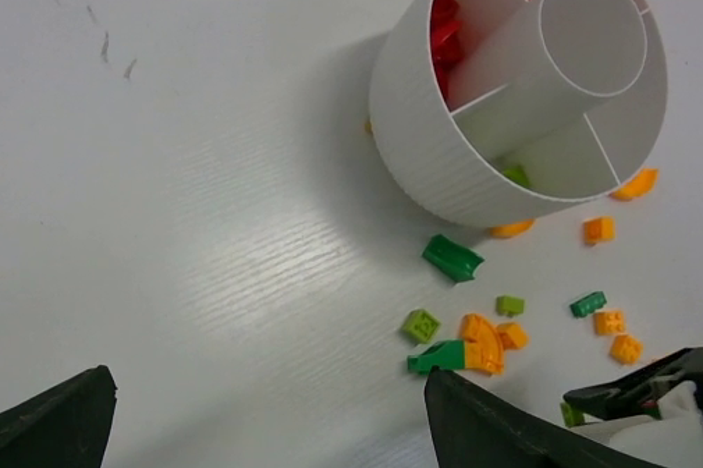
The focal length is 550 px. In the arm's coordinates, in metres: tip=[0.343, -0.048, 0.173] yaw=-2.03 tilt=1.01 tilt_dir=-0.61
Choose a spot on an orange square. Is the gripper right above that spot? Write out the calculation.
Orange square: at (600, 229)
Where the gripper would land: (211, 380)
Gap right in the image: about 0.268 m
Gap up in the image: about 0.103 m
Image right, in the arm's axes = (cos(yaw), sin(yaw)) = (cos(-2.03), sin(-2.03)) = (-0.443, -0.896)
Image up, in the arm's axes = (-sin(yaw), cos(yaw)) = (0.896, -0.443)
Move = gap right * image right + gap up * image up = 0.268 * (-0.443, -0.896) + 0.103 * (0.896, -0.443) = (-0.026, -0.286) m
New position = tip + move = (0.343, -0.048) + (-0.026, -0.286) = (0.317, -0.334) m
Distance to move = sqrt((-0.026)^2 + (-0.286)^2) = 0.287 m
Lined up (within 0.02 m)? 0.287 >= 0.02, so no
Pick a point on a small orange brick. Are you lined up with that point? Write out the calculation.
Small orange brick: at (607, 321)
Where the gripper would land: (211, 380)
Gap right in the image: about 0.276 m
Gap up in the image: about 0.039 m
Image right, in the arm's axes = (cos(yaw), sin(yaw)) = (cos(-2.03), sin(-2.03)) = (-0.443, -0.896)
Image up, in the arm's axes = (-sin(yaw), cos(yaw)) = (0.896, -0.443)
Move = gap right * image right + gap up * image up = 0.276 * (-0.443, -0.896) + 0.039 * (0.896, -0.443) = (-0.087, -0.265) m
New position = tip + move = (0.343, -0.048) + (-0.087, -0.265) = (0.256, -0.313) m
Distance to move = sqrt((-0.087)^2 + (-0.265)^2) = 0.279 m
Lined up (within 0.02 m)? 0.279 >= 0.02, so no
